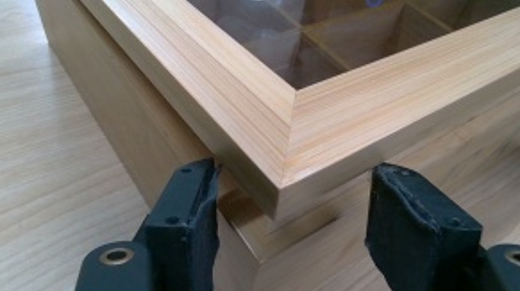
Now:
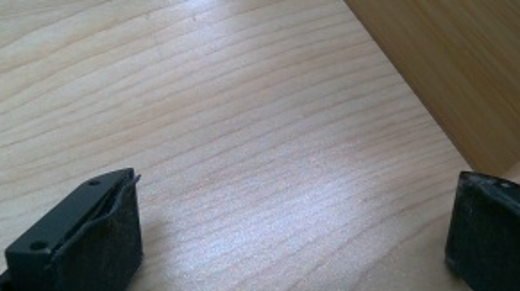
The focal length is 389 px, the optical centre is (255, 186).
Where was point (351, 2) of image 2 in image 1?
[146, 199]
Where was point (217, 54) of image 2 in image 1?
[37, 256]
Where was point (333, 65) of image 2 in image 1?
hidden
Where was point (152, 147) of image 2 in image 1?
out of view
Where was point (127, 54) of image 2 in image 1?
out of view
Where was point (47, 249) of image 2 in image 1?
on the gripper
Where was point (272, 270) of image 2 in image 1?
out of view
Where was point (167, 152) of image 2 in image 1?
out of view
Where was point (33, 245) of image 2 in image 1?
on the gripper
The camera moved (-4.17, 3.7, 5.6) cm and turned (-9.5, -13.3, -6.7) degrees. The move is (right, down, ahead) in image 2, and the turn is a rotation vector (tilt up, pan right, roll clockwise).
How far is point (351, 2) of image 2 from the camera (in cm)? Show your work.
Match in image 1: (146, 199)
Lens distortion: small
Without the rotation = (146, 199) rotated by (9.5, 13.3, 6.7) degrees = (241, 127)
Disparity in y = 127 − 2 = 125 px
Pixels from centre = 127 − 186 = -59 px
Depth = (focal length × move down − pixels from centre × move ahead) ÷ disparity = (389 × 3.7 − (-59) × 5.6) ÷ 125 = (1439.3 − (-330.4)) ÷ 125 = 1769.7 ÷ 125 = 14.2 cm
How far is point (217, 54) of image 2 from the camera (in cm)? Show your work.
Match in image 1: (37, 256)
Lens distortion: small
Without the rotation = (37, 256) rotated by (9.5, 13.3, 6.7) degrees = (143, 169)
Disparity in y = 169 − 54 = 115 px
Pixels from centre = 169 − 186 = -17 px
Depth = (focal length × move down − pixels from centre × move ahead) ÷ disparity = (389 × 3.7 − (-17) × 5.6) ÷ 115 = (1439.3 − (-95.2)) ÷ 115 = 1534.5 ÷ 115 = 13.3 cm
